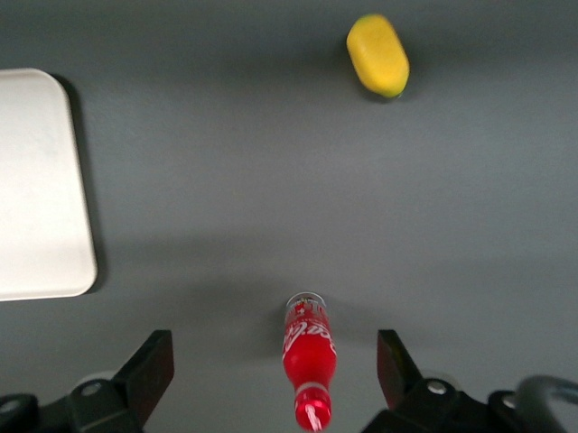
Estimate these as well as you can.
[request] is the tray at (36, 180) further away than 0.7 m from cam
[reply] No.
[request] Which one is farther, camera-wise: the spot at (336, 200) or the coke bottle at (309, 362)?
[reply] The spot at (336, 200).
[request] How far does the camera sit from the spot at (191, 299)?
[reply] About 0.438 m.
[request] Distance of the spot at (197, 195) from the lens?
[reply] About 0.416 m.
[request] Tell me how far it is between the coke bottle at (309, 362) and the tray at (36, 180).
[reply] About 0.378 m.
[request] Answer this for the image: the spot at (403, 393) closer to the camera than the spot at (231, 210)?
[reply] Yes.
